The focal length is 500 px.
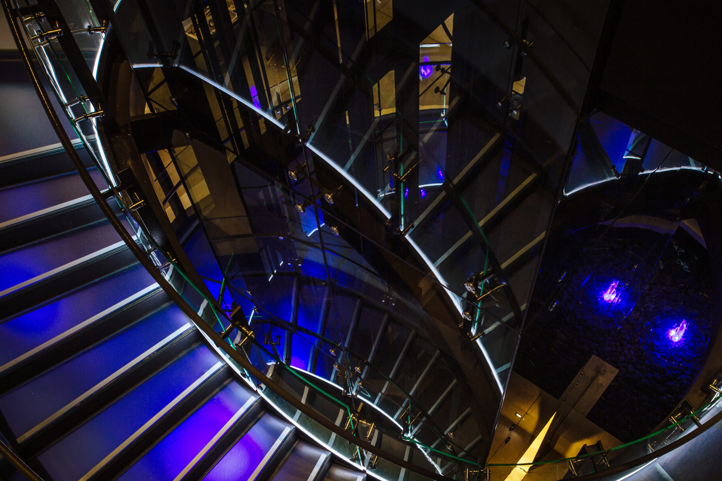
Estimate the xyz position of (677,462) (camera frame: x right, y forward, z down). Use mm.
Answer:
(2503, 3852, 1746)

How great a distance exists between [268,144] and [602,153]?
248 cm

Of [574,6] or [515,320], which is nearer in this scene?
[574,6]

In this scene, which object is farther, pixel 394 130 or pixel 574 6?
pixel 394 130

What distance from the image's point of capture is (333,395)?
3.41m

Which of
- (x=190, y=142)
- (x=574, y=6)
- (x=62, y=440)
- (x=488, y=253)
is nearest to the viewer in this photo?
(x=574, y=6)

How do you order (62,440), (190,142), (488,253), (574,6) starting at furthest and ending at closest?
1. (190,142)
2. (488,253)
3. (62,440)
4. (574,6)

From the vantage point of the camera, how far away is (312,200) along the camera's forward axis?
357cm

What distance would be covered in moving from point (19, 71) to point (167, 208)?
4.44ft

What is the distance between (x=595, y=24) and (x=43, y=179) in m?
3.28

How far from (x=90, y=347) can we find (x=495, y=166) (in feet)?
8.96

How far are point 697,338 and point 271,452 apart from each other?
485cm

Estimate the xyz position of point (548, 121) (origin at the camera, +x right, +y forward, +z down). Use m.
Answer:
(1.12, 2.89, -0.71)

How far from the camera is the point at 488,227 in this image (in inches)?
136

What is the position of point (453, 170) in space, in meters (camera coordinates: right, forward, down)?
(0.64, 3.37, -0.48)

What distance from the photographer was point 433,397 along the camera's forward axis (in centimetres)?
430

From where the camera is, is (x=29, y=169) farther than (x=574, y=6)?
Yes

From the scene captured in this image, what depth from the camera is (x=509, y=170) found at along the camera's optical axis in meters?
3.36

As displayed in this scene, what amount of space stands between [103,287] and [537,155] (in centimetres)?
285

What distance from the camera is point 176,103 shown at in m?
3.82

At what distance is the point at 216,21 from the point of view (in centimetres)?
333

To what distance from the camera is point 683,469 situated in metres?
3.79

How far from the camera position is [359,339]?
4.36 metres
